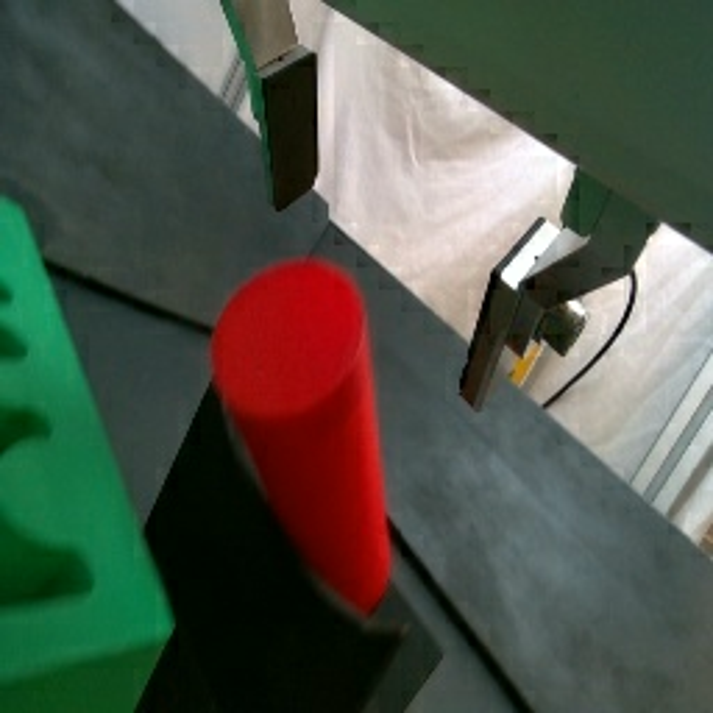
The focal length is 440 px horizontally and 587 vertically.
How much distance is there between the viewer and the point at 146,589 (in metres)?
0.122

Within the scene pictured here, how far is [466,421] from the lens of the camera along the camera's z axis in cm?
44.9

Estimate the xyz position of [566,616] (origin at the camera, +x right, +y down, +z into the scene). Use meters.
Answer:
(0.173, 0.153, 0.343)

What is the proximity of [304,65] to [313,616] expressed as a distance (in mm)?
140

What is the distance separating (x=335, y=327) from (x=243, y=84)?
0.940 metres

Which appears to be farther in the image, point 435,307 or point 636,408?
point 435,307

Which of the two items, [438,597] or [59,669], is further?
[438,597]

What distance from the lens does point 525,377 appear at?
0.541m

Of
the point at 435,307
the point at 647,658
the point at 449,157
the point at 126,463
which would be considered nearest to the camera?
the point at 126,463

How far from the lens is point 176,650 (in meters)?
0.178

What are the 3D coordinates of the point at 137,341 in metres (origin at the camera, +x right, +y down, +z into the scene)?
(-0.168, -0.011, 0.348)

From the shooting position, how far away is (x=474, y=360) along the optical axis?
0.127 meters

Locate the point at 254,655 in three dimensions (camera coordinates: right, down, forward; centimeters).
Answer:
(-3.6, 8.6, 16.7)

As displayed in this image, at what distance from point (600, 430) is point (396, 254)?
351 millimetres

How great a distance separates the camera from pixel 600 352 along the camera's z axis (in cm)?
50.8

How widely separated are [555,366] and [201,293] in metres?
0.434

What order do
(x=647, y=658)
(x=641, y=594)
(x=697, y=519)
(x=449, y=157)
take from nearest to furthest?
(x=647, y=658)
(x=641, y=594)
(x=697, y=519)
(x=449, y=157)

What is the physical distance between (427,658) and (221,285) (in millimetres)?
349

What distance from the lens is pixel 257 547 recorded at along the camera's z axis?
17.4cm

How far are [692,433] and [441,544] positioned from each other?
283 mm

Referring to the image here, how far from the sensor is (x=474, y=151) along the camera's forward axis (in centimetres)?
68.4

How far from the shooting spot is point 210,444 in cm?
19.7

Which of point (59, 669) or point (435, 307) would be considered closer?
point (59, 669)
